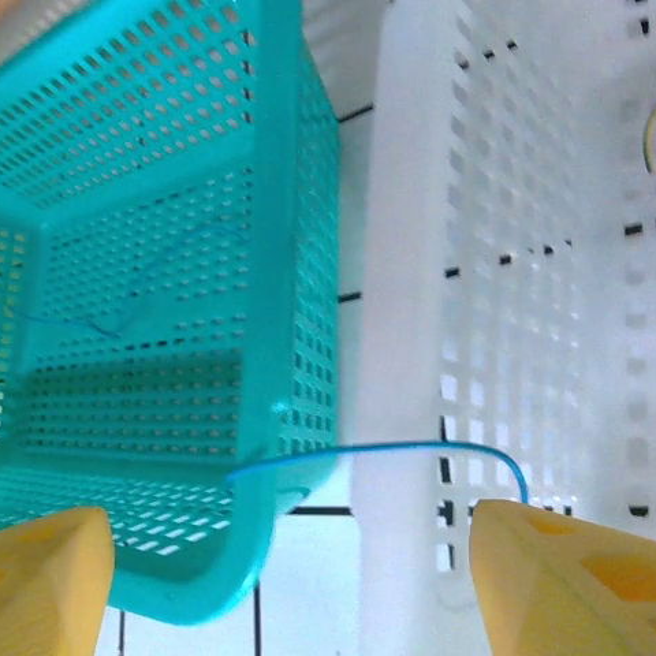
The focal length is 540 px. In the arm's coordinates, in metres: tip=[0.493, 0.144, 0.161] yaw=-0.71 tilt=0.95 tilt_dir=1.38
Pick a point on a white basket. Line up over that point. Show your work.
White basket: pixel (536, 321)
Going straight down, the gripper lands at: (391, 526)
Error right in the picture ~ 0.029 m
Error up in the picture ~ 0.061 m
Picture right, in the arm's axes = (cos(yaw), sin(yaw)) = (cos(-0.71), sin(-0.71)) = (0.758, -0.652)
Picture up, in the arm's axes = (-sin(yaw), cos(yaw)) = (0.652, 0.758)
Move = error right * picture right + error up * picture up = 0.029 * (0.758, -0.652) + 0.061 * (0.652, 0.758) = (0.062, 0.027) m
Target = tip + move = (0.493, 0.144) + (0.062, 0.027) = (0.555, 0.171) m
Length of the move = sqrt(0.062**2 + 0.027**2) = 0.068 m
Lined up already (within 0.02 m)? 0.068 >= 0.02, so no
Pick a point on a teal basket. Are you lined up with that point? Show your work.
Teal basket: pixel (101, 313)
Going straight down, the gripper lands at: (391, 526)
Error right in the picture ~ -0.249 m
Error up in the picture ~ 0.139 m
Picture right, in the arm's axes = (cos(yaw), sin(yaw)) = (cos(-0.71), sin(-0.71)) = (0.758, -0.652)
Picture up, in the arm's axes = (-sin(yaw), cos(yaw)) = (0.652, 0.758)
Move = error right * picture right + error up * picture up = -0.249 * (0.758, -0.652) + 0.139 * (0.652, 0.758) = (-0.098, 0.268) m
Target = tip + move = (0.493, 0.144) + (-0.098, 0.268) = (0.395, 0.412) m
Length of the move = sqrt((-0.098)**2 + 0.268**2) = 0.285 m
Lined up (within 0.02 m)? 0.285 >= 0.02, so no
